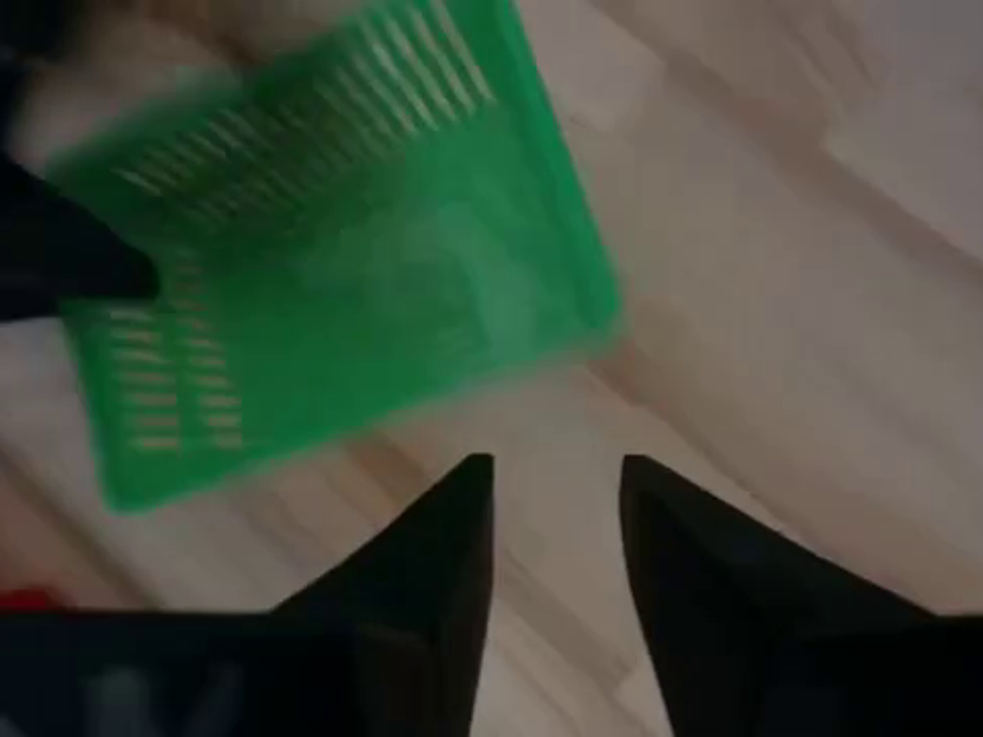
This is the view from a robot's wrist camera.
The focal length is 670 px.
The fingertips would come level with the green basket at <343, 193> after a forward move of 20 cm.
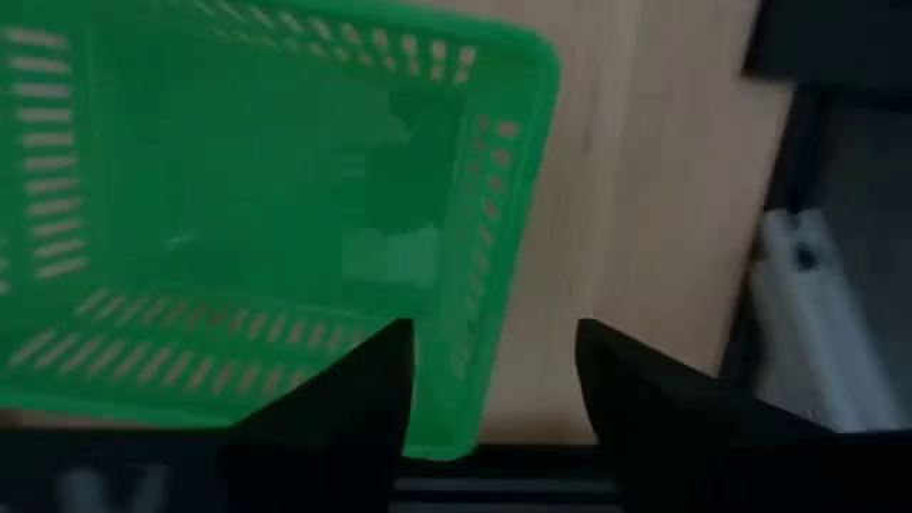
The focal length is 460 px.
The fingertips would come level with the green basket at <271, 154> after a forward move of 7 cm.
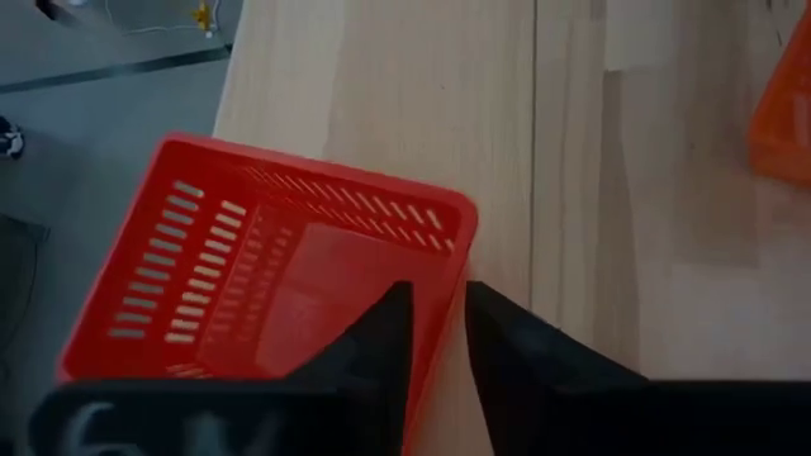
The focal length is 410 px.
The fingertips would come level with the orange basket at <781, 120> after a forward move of 14 cm.
